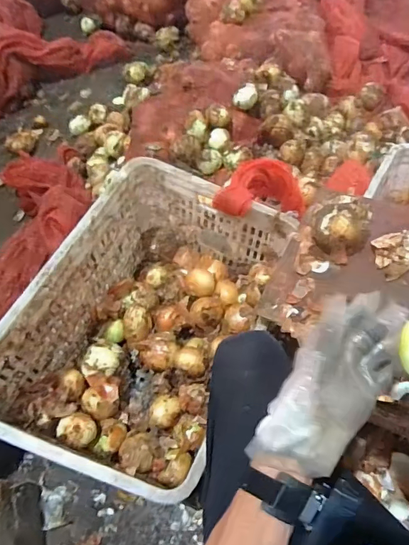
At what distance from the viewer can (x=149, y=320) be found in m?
0.844

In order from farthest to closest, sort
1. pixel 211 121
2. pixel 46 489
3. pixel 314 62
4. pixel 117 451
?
1. pixel 314 62
2. pixel 211 121
3. pixel 46 489
4. pixel 117 451

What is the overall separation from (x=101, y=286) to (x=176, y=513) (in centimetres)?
46.9

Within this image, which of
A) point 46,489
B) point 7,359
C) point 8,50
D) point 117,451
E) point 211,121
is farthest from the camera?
point 8,50

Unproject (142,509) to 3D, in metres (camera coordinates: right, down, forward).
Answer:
(-0.113, 0.463, 0.754)

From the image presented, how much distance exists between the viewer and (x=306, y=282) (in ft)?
2.052

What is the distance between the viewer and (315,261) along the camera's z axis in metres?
0.643

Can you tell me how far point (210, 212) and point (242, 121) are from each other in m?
0.487

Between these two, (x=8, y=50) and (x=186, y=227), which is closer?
(x=186, y=227)

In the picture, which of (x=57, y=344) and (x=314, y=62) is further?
(x=314, y=62)

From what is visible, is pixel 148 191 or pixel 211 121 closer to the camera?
pixel 148 191

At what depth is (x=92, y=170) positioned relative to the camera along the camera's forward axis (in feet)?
4.383

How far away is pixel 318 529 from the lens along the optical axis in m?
0.317

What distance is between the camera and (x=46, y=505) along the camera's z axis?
798 millimetres

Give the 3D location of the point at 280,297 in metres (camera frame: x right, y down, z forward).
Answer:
(0.125, 0.043, 0.618)

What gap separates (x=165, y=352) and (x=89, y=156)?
2.705 feet

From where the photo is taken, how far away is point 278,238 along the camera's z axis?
791 mm

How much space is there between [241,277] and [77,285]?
0.351 m

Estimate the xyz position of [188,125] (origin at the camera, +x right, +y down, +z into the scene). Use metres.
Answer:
(-0.024, -0.386, 1.162)

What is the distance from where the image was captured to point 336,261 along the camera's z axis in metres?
0.623

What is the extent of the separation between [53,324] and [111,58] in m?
1.382

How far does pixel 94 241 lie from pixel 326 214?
0.414m

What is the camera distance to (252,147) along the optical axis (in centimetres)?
119.5
